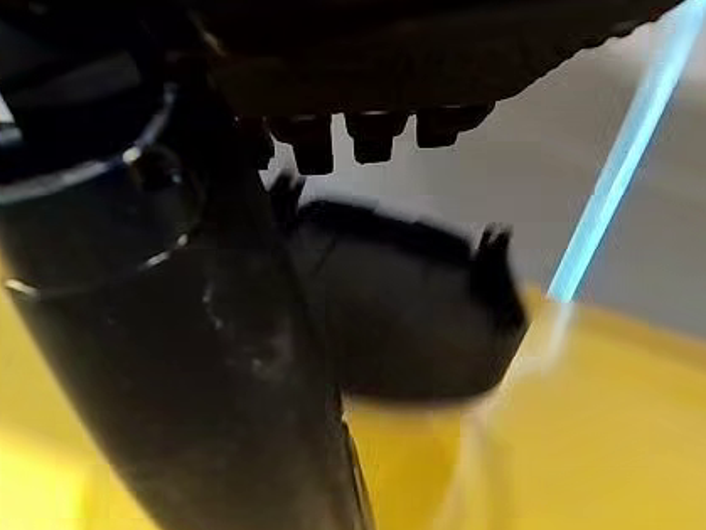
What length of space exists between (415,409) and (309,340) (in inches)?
3.85

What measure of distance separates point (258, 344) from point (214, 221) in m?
0.016

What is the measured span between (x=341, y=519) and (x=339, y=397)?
0.078ft

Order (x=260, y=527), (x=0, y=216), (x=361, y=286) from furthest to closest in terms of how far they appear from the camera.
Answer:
(x=361, y=286)
(x=260, y=527)
(x=0, y=216)

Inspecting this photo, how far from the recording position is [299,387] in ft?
0.218

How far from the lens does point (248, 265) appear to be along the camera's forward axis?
59 mm

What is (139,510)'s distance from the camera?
12.5cm

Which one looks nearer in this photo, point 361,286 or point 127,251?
point 127,251

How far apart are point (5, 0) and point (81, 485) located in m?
0.121

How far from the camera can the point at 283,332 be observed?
64 mm

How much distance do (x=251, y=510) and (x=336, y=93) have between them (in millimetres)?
61

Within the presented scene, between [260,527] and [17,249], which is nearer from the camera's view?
[17,249]

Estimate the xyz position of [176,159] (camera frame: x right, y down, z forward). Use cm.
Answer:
(-1.9, -1.1, 5.3)

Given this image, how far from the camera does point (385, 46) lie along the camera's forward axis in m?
0.062

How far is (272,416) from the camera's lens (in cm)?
6.4

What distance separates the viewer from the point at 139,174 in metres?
0.050

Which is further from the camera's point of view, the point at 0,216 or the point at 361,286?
the point at 361,286

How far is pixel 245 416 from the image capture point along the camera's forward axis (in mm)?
62

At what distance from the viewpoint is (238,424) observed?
6.2cm

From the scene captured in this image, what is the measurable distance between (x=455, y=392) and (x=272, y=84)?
0.122 metres

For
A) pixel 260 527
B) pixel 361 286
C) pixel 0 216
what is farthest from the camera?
pixel 361 286

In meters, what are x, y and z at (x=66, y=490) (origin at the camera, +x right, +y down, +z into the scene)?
(-0.075, 0.059, 0.125)

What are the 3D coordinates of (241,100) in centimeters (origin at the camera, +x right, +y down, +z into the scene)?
(-1.5, -2.2, 6.8)
